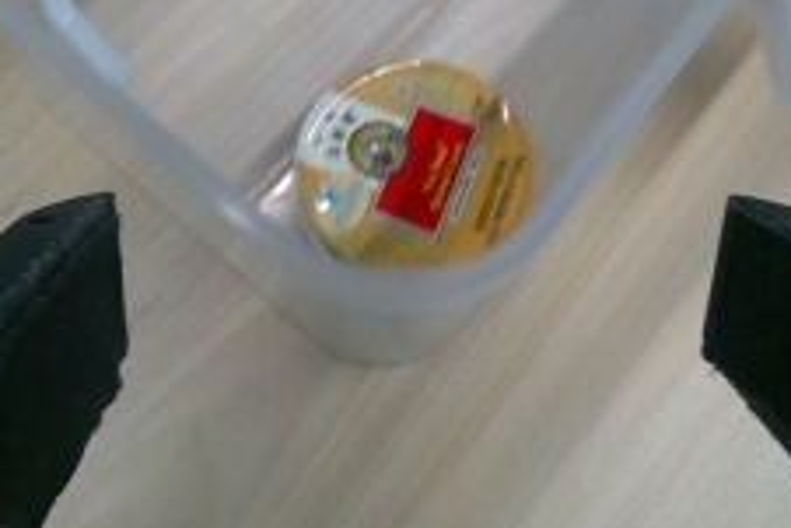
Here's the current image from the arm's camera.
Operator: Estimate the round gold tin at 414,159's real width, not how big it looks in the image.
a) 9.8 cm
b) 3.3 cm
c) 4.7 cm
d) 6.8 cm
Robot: d
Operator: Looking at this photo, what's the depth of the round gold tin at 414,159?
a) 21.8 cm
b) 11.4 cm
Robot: a
